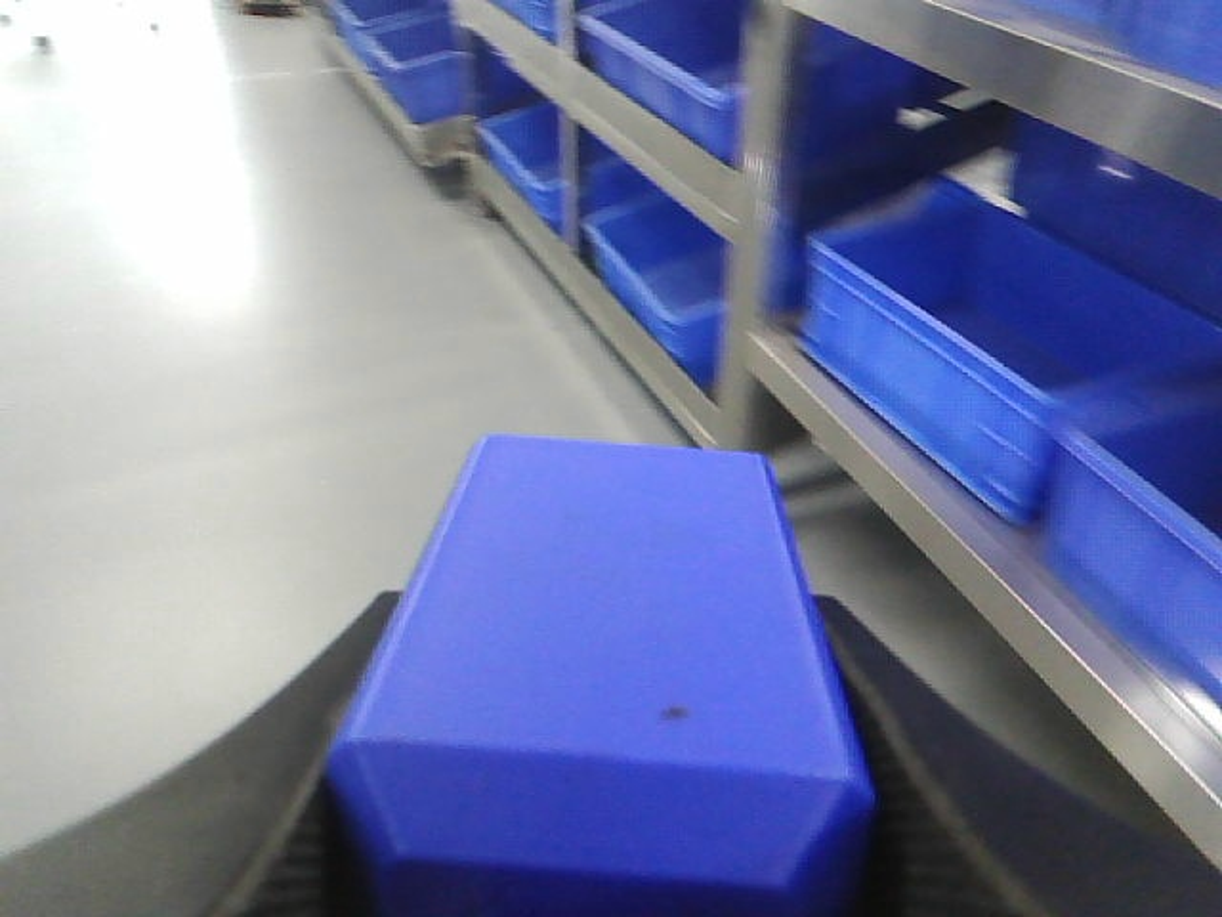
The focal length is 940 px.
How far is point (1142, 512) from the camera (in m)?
0.862
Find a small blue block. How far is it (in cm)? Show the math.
Position in the image: (596, 726)
Endpoints: (365, 677), (837, 677)
Span in the image = 837 - 365 = 472 px
Real span: about 4.6 cm
Distance = focal length * real span / span in the image = 940 * 4.6 / 472 = 9.2 cm
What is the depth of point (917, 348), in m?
1.107
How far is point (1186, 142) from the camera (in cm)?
70.3
